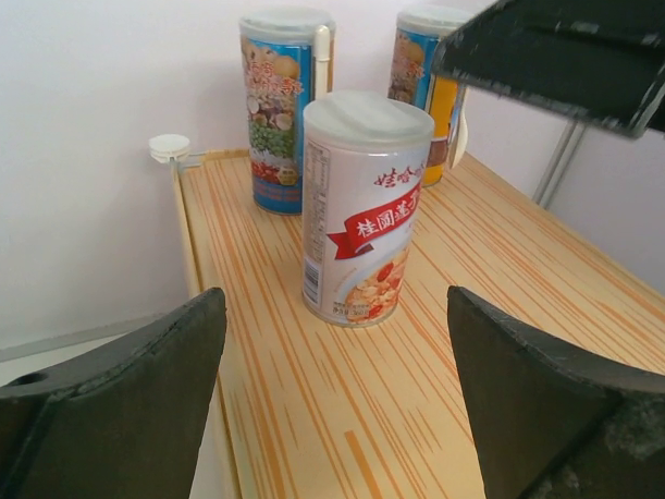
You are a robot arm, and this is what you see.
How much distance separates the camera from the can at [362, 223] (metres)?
0.211 m

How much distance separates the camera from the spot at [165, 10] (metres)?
0.419 m

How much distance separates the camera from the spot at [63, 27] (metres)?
0.395 m

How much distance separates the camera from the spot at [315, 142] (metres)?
0.199 m

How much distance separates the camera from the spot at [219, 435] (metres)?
0.192 m

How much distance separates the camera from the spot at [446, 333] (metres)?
0.255 m

